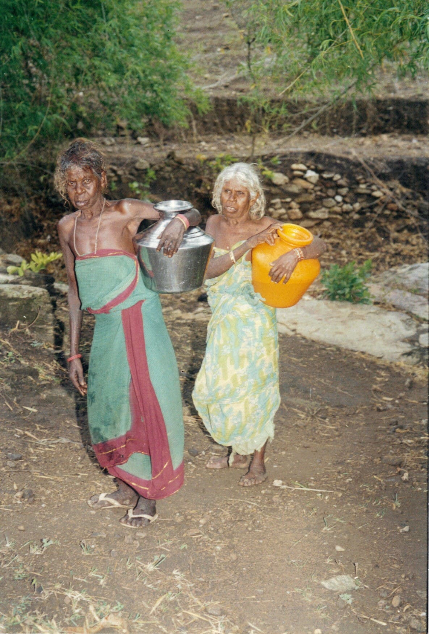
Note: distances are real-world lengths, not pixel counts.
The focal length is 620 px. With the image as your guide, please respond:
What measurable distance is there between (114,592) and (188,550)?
39cm

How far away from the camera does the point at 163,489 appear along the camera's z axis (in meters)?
2.77

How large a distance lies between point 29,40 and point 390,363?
440 centimetres

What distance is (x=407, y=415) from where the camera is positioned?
13.6 feet

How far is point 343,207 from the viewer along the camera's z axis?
8.28 metres

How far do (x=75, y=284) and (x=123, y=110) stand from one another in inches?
180

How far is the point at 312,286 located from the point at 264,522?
398cm

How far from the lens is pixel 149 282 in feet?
8.07

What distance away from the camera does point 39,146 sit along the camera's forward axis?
6984mm

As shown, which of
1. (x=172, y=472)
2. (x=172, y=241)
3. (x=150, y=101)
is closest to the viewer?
(x=172, y=241)

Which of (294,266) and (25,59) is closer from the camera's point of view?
(294,266)

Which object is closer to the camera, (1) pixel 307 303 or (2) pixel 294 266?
(2) pixel 294 266

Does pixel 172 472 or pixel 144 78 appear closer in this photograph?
pixel 172 472

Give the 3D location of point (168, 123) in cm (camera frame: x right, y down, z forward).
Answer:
(-54, -229, 732)

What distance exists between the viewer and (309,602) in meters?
2.49

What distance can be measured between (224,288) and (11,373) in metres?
1.91

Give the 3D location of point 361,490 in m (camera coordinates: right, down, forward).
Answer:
(0.77, 0.91, 3.26)

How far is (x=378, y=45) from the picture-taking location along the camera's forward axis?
12.7 ft

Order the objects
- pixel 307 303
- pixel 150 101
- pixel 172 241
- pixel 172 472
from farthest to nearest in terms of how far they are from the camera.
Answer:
pixel 150 101 → pixel 307 303 → pixel 172 472 → pixel 172 241

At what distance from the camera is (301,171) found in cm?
833

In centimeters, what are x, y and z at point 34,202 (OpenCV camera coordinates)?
(-225, -144, 777)

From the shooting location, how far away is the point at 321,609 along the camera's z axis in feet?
8.07

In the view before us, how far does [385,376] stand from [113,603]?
2.91 meters
